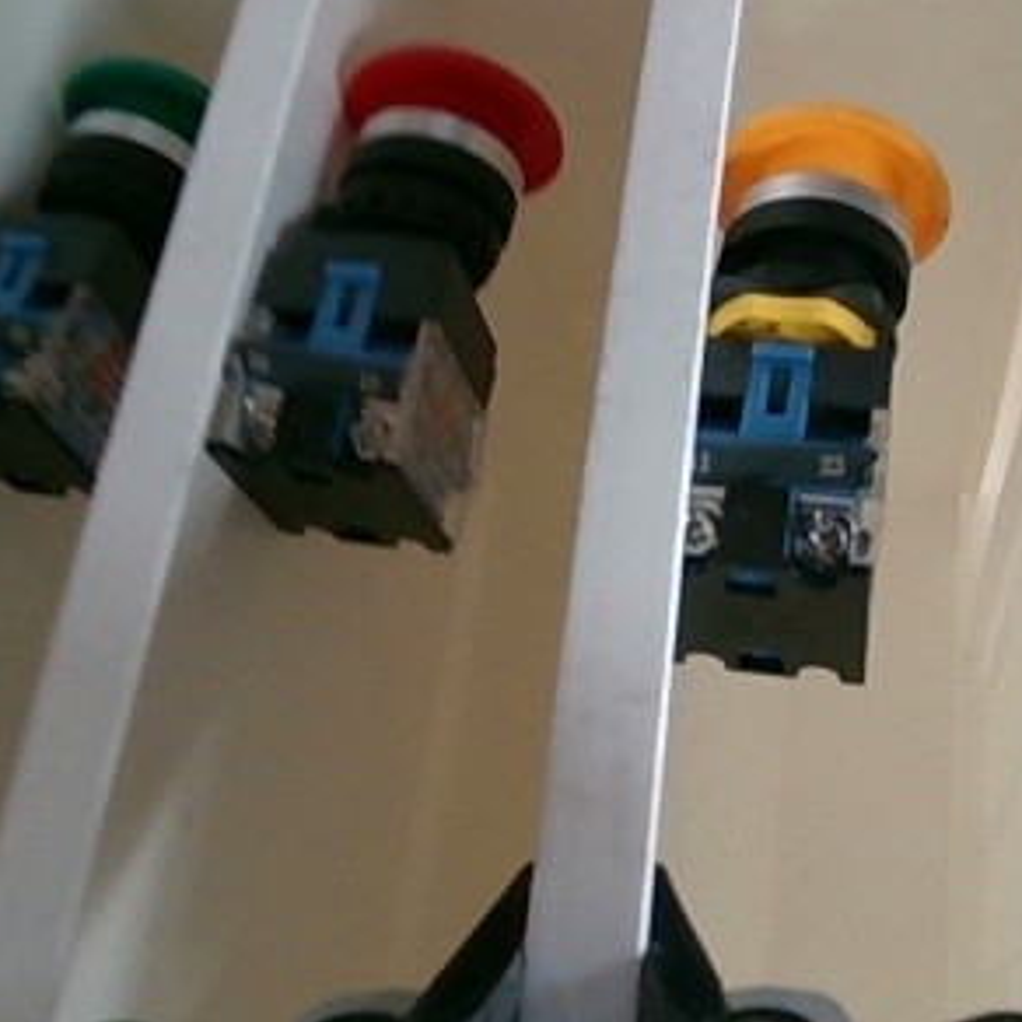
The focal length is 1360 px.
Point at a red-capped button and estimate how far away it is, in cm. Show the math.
Position in the image: (411, 285)
Edges: (321, 529), (450, 46)
Span in pixels = √((450 − 321)² + (529 − 46)²) = 500 px
Physical span ≈ 7.9 cm
Depth = focal length × physical span / span in pixels = 1360 × 7.9 / 500 = 21.5 cm
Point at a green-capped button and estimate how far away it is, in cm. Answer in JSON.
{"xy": [61, 271], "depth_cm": 22.4}
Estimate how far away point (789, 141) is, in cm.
22.4
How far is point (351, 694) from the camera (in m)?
0.214
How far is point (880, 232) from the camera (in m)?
0.215
